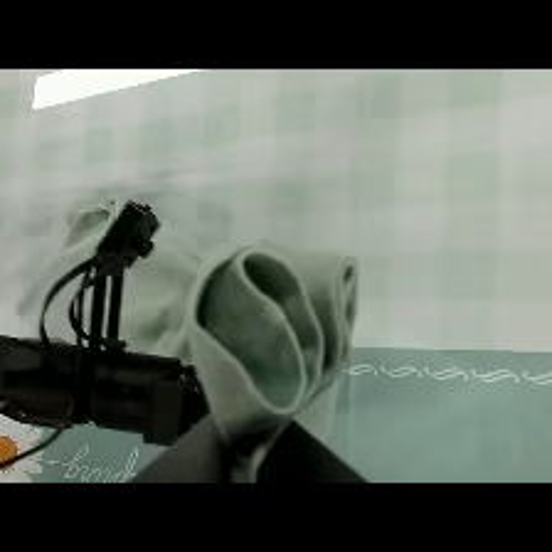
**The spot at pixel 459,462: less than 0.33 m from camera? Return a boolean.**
False

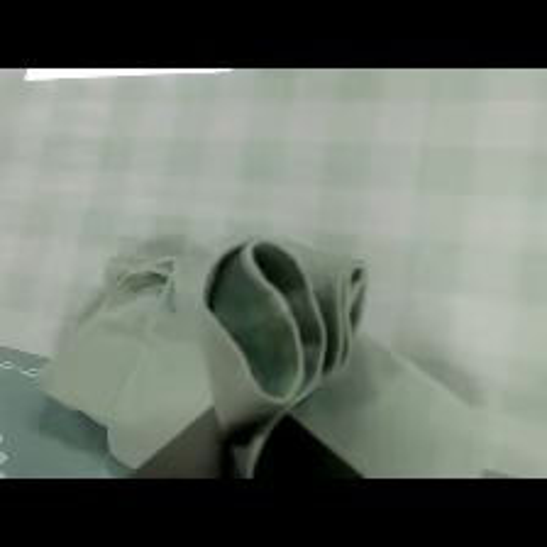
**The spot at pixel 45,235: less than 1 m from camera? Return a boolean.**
True

